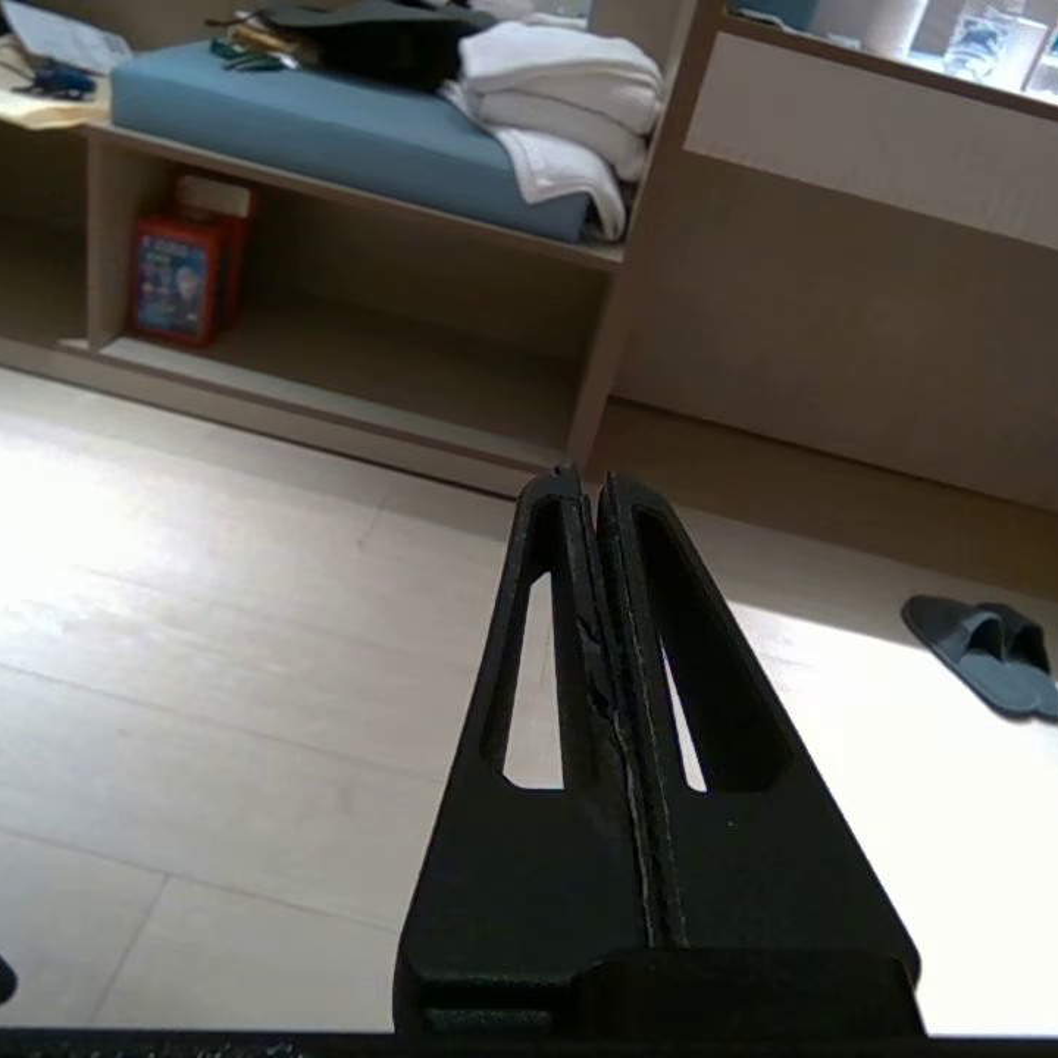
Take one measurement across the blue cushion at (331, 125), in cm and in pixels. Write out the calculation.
Real size: about 57.9 cm
Endpoints: (116, 70), (513, 172)
Size in the image = sqrt((513 - 116)^2 + (172 - 70)^2) = 410 px
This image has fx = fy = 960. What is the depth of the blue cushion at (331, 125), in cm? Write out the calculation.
Distance = focal length * real size / size in the image = 960 * 57.9 / 410 = 135.6 cm
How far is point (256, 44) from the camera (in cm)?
153.9
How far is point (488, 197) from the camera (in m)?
1.370
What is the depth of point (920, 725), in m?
1.330
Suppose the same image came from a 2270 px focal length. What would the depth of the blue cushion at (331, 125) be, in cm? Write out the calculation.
Distance = focal length * real size / size in the image = 2270 * 57.9 / 410 = 320.6 cm
